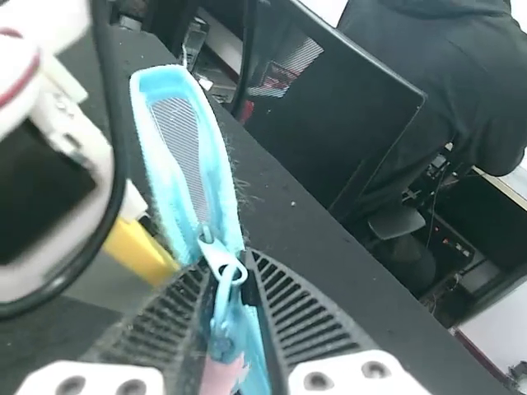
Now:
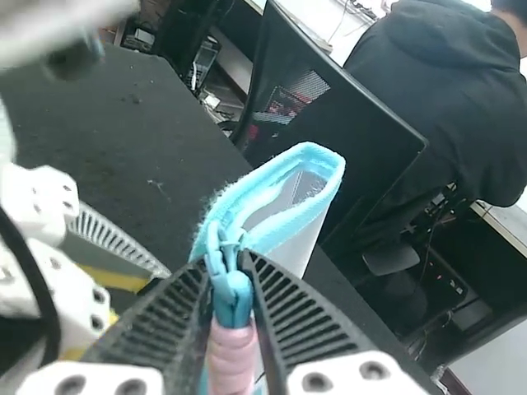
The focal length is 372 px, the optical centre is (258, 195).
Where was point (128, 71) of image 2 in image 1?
[118, 47]
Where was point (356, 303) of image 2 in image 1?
[363, 260]
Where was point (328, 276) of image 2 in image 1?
[334, 236]
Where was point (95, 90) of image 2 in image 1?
[85, 66]
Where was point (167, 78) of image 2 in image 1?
[157, 53]
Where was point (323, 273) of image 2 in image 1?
[329, 233]
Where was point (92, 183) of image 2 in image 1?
hidden
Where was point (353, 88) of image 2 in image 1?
[347, 49]
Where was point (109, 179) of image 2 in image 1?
hidden
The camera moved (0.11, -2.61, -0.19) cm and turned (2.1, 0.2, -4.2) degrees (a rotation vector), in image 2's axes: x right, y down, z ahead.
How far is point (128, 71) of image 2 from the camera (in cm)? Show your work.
Match in image 1: (118, 47)
Lens distortion: small
Without the rotation = (118, 47) rotated by (-2.1, -0.2, 4.2) degrees = (129, 53)
Shift in y = 53 - 71 = -18 px
Pixels from centre = 53 - 195 = -142 px
Depth = (focal length * move down - pixels from centre * move ahead) / shift = (372 * (-2.61) - (-142) * (-0.19)) / (-18) = (-970.92 - 26.98) / (-18) = -997.9 / (-18) = 55.4 cm
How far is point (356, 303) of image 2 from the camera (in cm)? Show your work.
Match in image 1: (363, 260)
Lens distortion: small
Without the rotation = (363, 260) rotated by (-2.1, -0.2, 4.2) degrees = (357, 282)
Shift in y = 282 - 303 = -21 px
Pixels from centre = 282 - 195 = 87 px
Depth = (focal length * move down - pixels from centre * move ahead) / shift = (372 * (-2.61) - 87 * (-0.19)) / (-21) = (-970.92 - (-16.53)) / (-21) = -954.39 / (-21) = 45.4 cm
